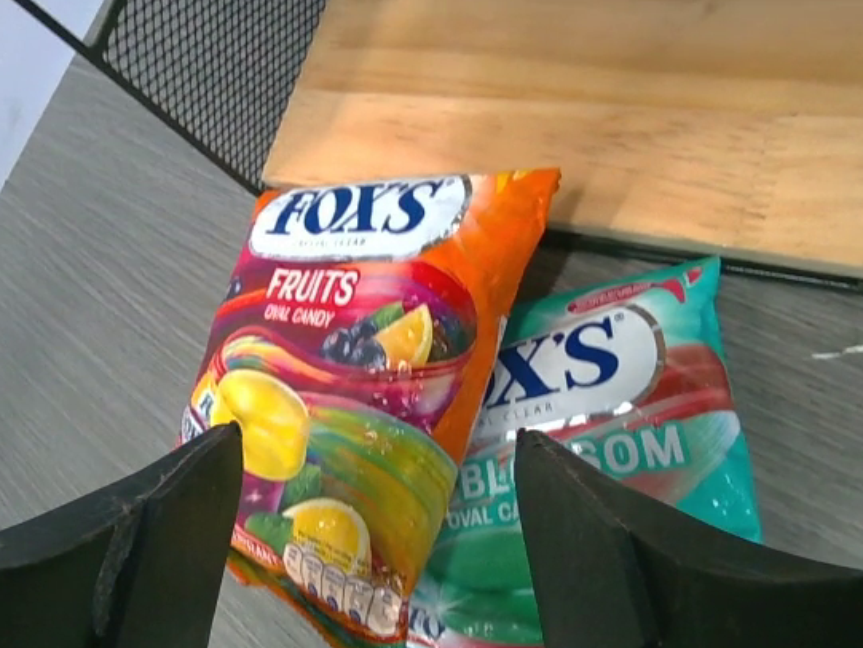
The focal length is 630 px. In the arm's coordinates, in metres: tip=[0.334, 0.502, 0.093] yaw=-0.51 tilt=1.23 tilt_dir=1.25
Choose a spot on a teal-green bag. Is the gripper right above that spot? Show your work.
Teal-green bag: at (591, 438)
Spot straight below the gripper: (397, 455)
Gap right in the image ≈ 0.045 m
Gap up in the image ≈ 0.004 m
Image right, in the arm's axes = (cos(yaw), sin(yaw)) = (cos(-0.51), sin(-0.51)) = (0.873, -0.488)
Image up, in the arm's axes = (-sin(yaw), cos(yaw)) = (0.488, 0.873)
Move = gap right × image right + gap up × image up = 0.045 × (0.873, -0.488) + 0.004 × (0.488, 0.873) = (0.041, -0.018) m
Goal = tip + move = (0.334, 0.502) + (0.041, -0.018) = (0.375, 0.484) m
Distance to move = √(0.041² + (-0.018)²) = 0.045 m
Lined up (within 0.02 m)? 0.045 ≥ 0.02, so no
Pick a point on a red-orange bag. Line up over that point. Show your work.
Red-orange bag: at (353, 374)
Spot straight below the gripper: (397, 455)
Gap right in the image ≈ -0.013 m
Gap up in the image ≈ 0.023 m
Image right, in the arm's axes = (cos(yaw), sin(yaw)) = (cos(-0.51), sin(-0.51)) = (0.873, -0.488)
Image up, in the arm's axes = (-sin(yaw), cos(yaw)) = (0.488, 0.873)
Move = gap right × image right + gap up × image up = -0.013 × (0.873, -0.488) + 0.023 × (0.488, 0.873) = (0.000, 0.026) m
Goal = tip + move = (0.334, 0.502) + (0.000, 0.026) = (0.334, 0.528) m
Distance to move = √(0.000² + 0.026²) = 0.026 m
Lined up already (within 0.02 m)? 0.026 ≥ 0.02, so no
